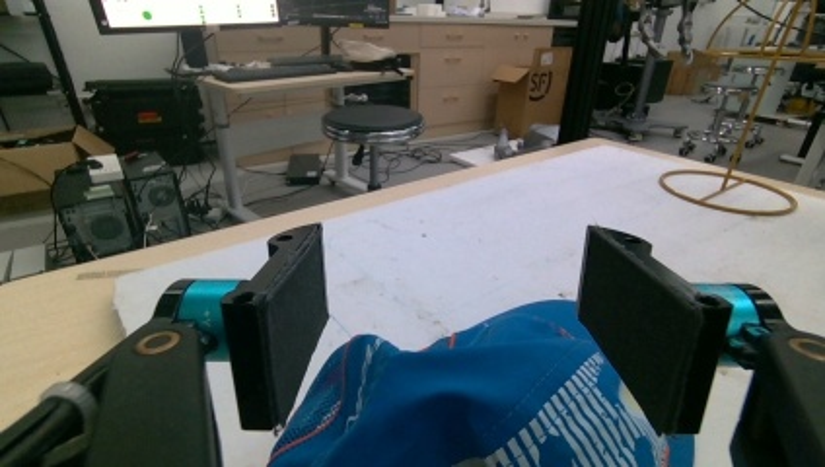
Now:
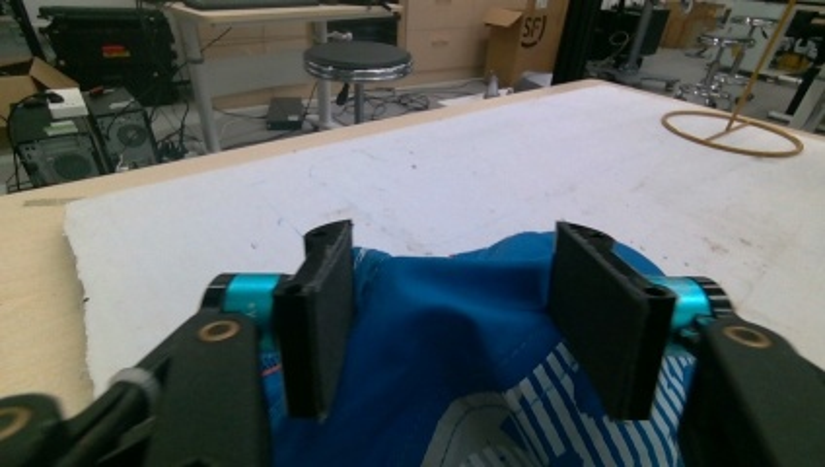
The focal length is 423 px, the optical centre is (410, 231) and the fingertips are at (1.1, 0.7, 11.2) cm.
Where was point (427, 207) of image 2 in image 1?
[435, 275]
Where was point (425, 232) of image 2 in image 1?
[433, 301]
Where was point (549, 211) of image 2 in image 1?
[550, 277]
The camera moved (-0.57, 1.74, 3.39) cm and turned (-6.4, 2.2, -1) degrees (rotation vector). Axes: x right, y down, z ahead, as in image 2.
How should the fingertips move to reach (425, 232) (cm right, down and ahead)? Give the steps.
Match in image 1: (433, 301)
Lens distortion: small
Without the rotation = (433, 301) rotated by (6.4, -2.2, 1) degrees = (416, 253)
Parallax in y = 253 − 232 = 21 px
Pixels from centre = 253 − 231 = 22 px
Depth = (focal length × move down − pixels from centre × move ahead) / parallax = (423 × 1.74 − 22 × 3.39) / 21 = (736.02 − 74.58) / 21 = 661.44 / 21 = 31.5 cm
Right of the camera = (x − centre x) × depth / focal length = (425 − 410) × 31.5 / 423 = 1.1 cm
Down from the camera = (y − centre y) × depth / focal length = (232 − 231) × 31.5 / 423 = 0.1 cm
From the fingertips = (right, down, depth) − fingertips = (1.1, 0.1, 31.5) − (1.1, 0.7, 11.2) = (0.0, -0.6, 20.3) cm
Between the fingers? no
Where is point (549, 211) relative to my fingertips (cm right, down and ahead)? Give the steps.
Match in image 1: (550, 277)
Lens distortion: small
Without the rotation = (550, 277) rotated by (6.4, -2.2, 1) degrees = (531, 232)
Parallax in y = 232 − 211 = 21 px
Pixels from centre = 232 − 231 = 1 px
Depth = (focal length × move down − pixels from centre × move ahead) / parallax = (423 × 1.74 − 1 × 3.39) / 21 = (736.02 − 3.39) / 21 = 732.63 / 21 = 34.9 cm
Right of the camera = (x − centre x) × depth / focal length = (549 − 410) × 34.9 / 423 = 11.5 cm
Down from the camera = (y − centre y) × depth / focal length = (211 − 231) × 34.9 / 423 = -1.7 cm
From the fingertips = (right, down, depth) − fingertips = (11.5, -1.7, 34.9) − (1.1, 0.7, 11.2) = (10.4, -2.4, 23.7) cm
Between the fingers? no
